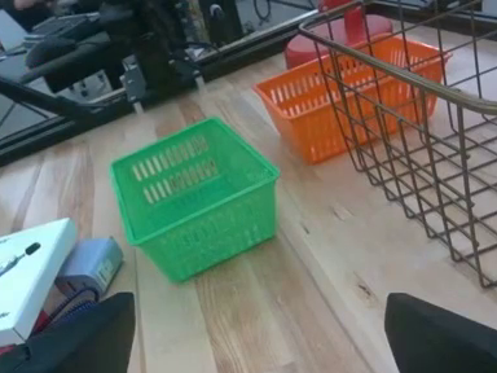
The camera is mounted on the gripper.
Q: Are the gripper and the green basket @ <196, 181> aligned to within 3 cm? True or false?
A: False
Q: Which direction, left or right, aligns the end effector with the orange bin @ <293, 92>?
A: Easy: right.
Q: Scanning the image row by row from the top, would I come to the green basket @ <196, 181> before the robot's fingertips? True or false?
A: True.
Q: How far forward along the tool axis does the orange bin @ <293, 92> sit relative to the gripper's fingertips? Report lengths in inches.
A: 14.6 in forward.
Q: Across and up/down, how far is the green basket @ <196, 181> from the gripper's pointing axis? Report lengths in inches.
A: Shift 1.5 in left and 1.6 in down.
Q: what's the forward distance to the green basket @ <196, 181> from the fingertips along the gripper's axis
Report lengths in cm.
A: 31.5 cm more.
